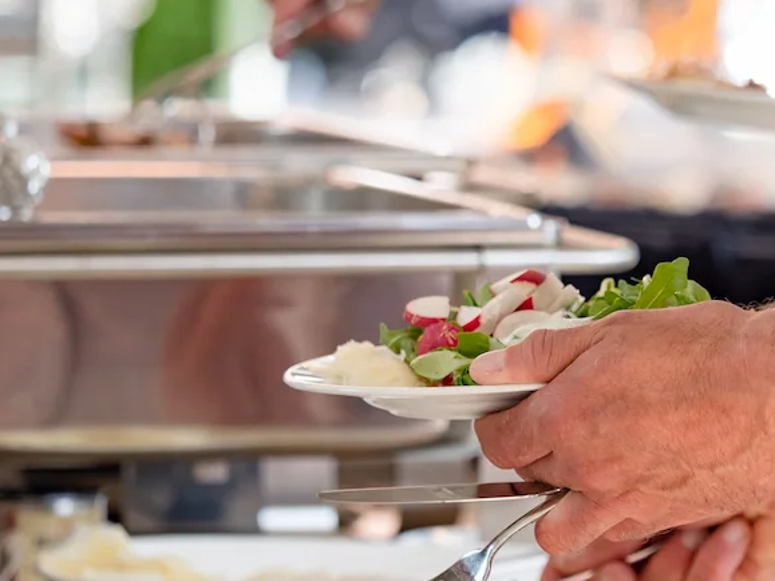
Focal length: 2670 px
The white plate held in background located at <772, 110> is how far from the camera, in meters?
Approximately 1.80m.
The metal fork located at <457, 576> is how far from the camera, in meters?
Approximately 1.31m.
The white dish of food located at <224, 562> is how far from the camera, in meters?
Approximately 1.79m.
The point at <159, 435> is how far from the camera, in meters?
Approximately 1.95m.
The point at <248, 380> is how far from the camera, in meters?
Approximately 1.94m.
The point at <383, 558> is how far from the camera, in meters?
Approximately 1.80m.
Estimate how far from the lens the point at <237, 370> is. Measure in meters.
Close to 1.94m.
